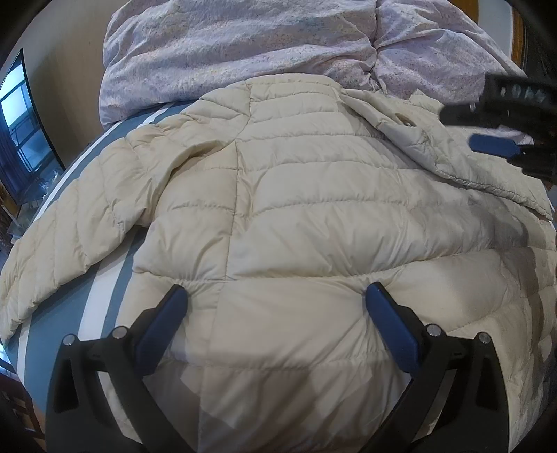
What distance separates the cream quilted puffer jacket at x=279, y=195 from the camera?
13.0 cm
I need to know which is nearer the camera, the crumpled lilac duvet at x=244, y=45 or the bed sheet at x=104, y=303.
the bed sheet
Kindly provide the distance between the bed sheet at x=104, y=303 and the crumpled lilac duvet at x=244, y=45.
41.7 cm
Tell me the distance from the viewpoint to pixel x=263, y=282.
9.1 cm
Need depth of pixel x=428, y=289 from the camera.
8.3 cm
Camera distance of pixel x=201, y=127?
21.1 cm
